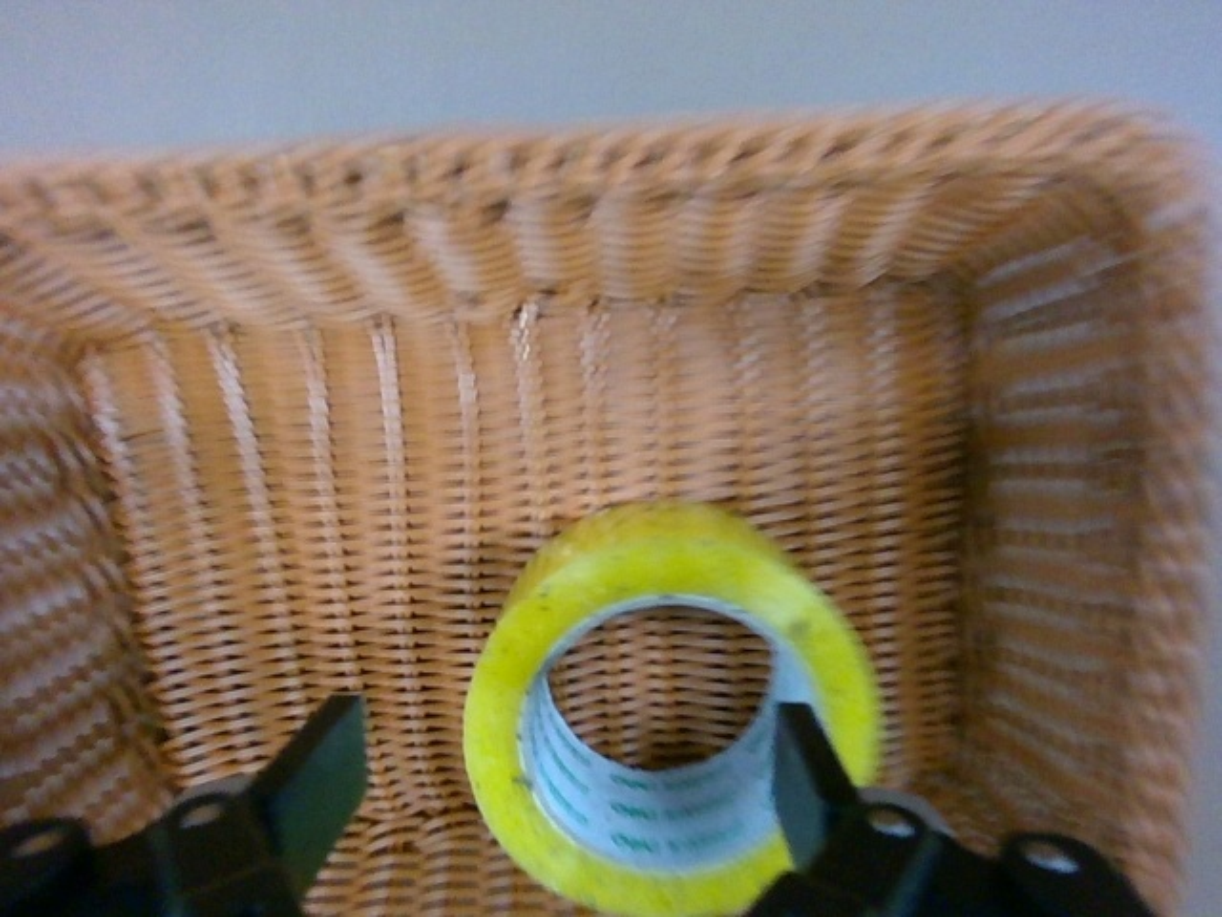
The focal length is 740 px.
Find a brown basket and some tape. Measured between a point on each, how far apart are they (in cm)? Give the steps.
Brown basket: at (316, 383), depth ≈ 23.4 cm
Tape: at (680, 841), depth ≈ 22.2 cm
Gap across the image ≈ 18.1 cm
Depth gap = 23.4 - 22.2 = 1.2 cm
Total distance = √(gap across the image² + depth gap²) = √(18.1² + 1.2²) = 18.1 cm
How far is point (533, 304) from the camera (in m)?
0.228
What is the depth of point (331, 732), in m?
0.136
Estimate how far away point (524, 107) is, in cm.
22.2
